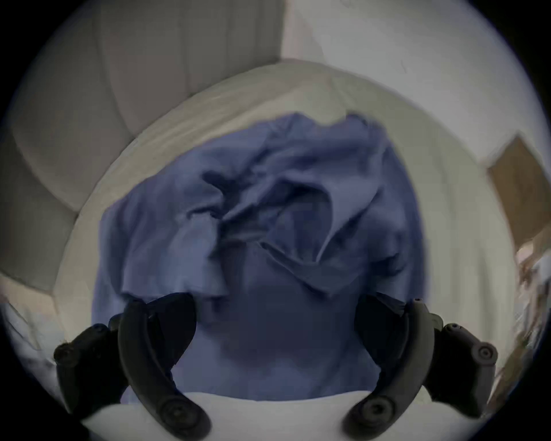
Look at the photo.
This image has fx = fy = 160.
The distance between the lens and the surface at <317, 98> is 23.8 centimeters.
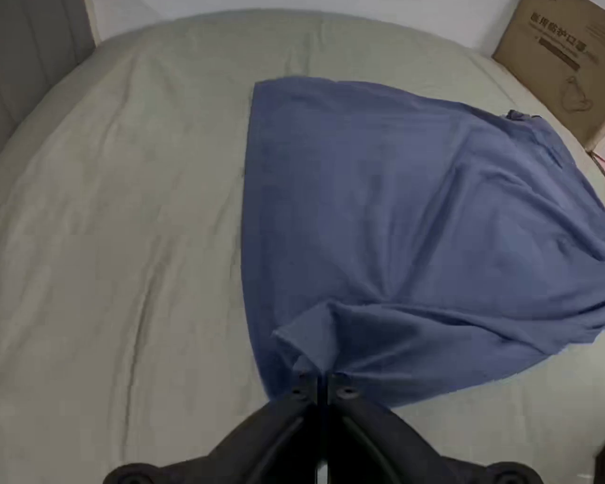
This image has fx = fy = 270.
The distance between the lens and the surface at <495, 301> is 20.2 centimeters.
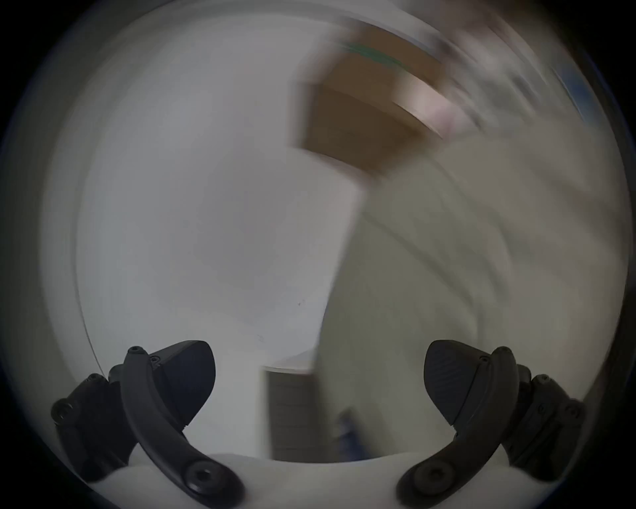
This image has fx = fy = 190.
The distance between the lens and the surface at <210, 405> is 127.2 centimeters.
